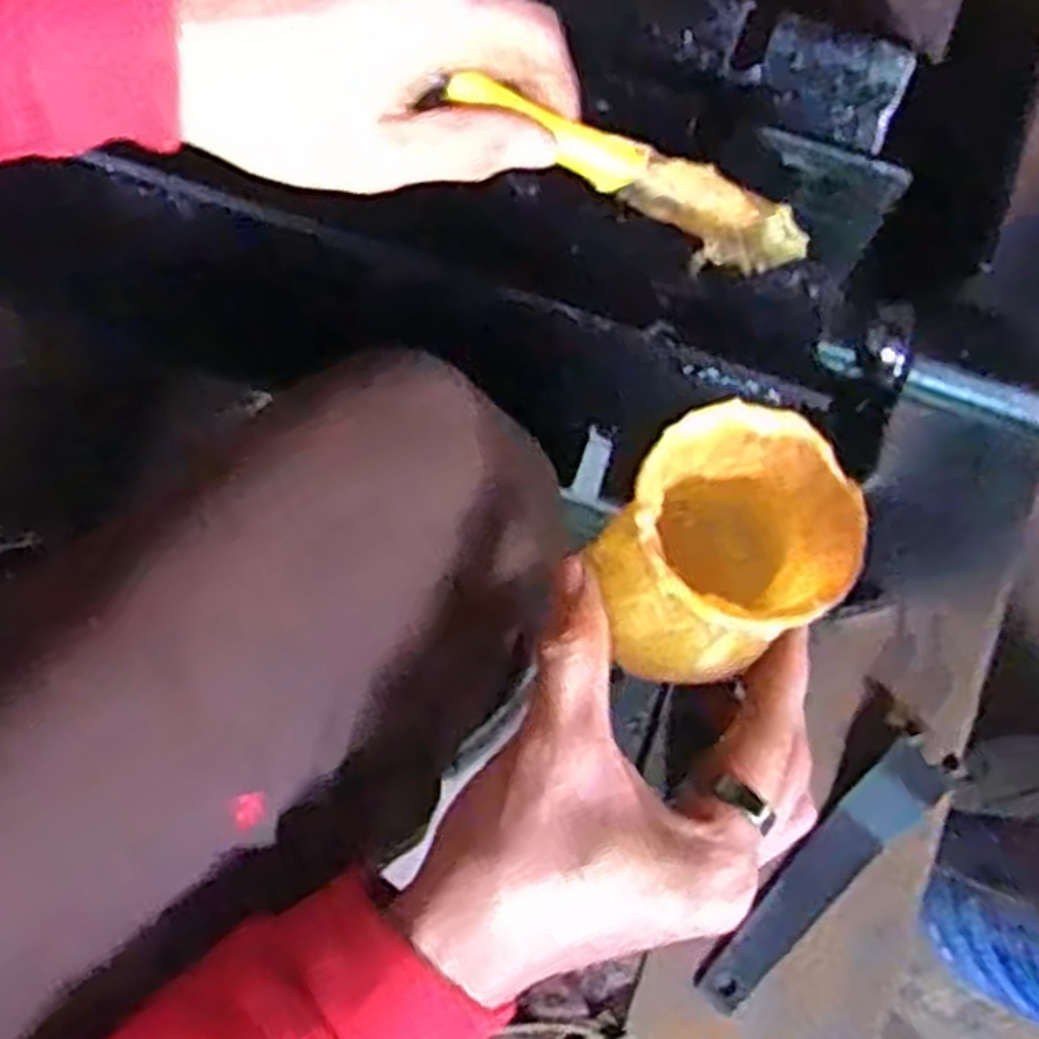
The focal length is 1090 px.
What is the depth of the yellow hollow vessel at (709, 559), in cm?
30.4
